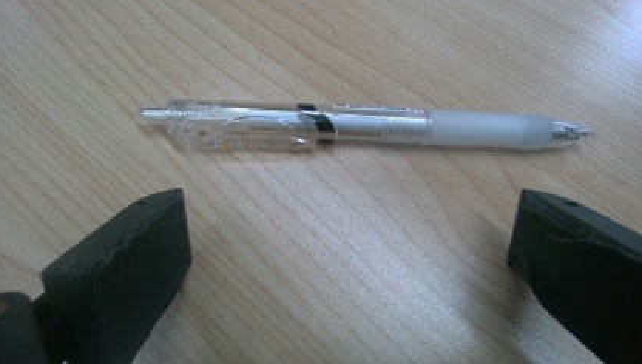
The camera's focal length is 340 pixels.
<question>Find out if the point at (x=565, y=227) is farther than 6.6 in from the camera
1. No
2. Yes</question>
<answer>1.</answer>
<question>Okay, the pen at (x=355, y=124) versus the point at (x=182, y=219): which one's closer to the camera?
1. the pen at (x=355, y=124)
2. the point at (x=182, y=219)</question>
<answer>2.</answer>
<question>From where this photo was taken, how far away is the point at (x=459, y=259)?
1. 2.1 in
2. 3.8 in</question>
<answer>2.</answer>
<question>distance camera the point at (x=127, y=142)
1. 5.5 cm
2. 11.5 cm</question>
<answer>2.</answer>
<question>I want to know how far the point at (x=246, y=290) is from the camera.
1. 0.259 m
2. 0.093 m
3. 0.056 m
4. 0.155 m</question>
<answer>2.</answer>
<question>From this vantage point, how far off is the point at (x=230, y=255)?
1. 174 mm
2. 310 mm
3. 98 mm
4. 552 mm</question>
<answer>3.</answer>
